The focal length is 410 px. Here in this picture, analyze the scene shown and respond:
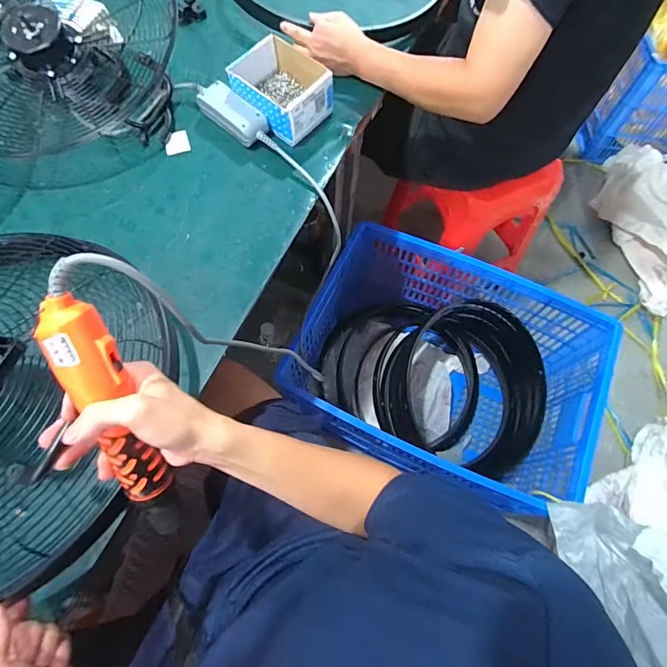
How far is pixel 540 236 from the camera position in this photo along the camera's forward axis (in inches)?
61.41

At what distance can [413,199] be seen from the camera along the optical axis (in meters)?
1.209

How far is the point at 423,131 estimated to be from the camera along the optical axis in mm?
852

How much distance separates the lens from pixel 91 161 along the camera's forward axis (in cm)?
65.8

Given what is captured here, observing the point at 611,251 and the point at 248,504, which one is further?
the point at 611,251

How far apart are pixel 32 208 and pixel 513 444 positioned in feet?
3.988

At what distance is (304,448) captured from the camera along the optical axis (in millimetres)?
404

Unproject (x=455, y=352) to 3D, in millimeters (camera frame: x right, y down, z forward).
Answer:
(381, 59, 1290)

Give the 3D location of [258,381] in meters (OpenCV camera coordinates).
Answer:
(-0.137, 0.087, 0.753)

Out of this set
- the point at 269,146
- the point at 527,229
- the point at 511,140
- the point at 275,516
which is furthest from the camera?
the point at 527,229

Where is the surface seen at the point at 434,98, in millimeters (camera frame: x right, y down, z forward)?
(159, -370, 649)

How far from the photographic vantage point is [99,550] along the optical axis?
43.9cm

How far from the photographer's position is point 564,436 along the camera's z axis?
37.02 inches

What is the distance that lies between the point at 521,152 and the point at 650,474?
2.645 feet

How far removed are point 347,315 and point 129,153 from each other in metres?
0.713

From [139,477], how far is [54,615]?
0.691 ft

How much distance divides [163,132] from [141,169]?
76 millimetres

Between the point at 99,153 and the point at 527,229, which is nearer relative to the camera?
the point at 99,153

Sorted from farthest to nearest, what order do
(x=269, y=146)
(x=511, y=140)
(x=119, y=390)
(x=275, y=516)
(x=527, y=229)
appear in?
(x=527, y=229), (x=511, y=140), (x=269, y=146), (x=275, y=516), (x=119, y=390)

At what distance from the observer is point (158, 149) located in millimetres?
664

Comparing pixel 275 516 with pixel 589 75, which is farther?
pixel 589 75

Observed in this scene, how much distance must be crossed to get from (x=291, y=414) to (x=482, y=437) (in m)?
0.743

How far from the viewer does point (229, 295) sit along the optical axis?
0.566 meters
